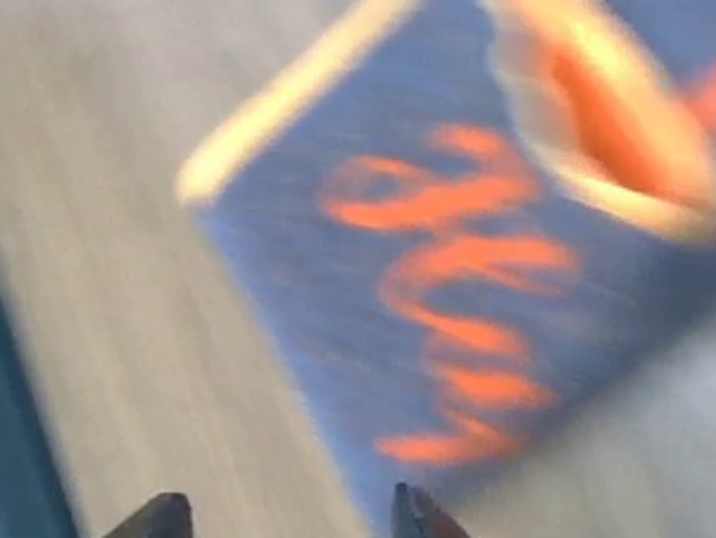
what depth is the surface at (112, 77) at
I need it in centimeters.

37.7 cm, roughly.

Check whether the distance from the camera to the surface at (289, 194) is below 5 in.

No

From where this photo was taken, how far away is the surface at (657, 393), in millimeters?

227 mm.

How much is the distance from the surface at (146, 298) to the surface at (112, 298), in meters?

That's roughly 0.022 m.

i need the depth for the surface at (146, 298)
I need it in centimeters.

Looks like 36.3 cm.

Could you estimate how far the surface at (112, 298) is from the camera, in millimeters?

Maybe 378 mm.

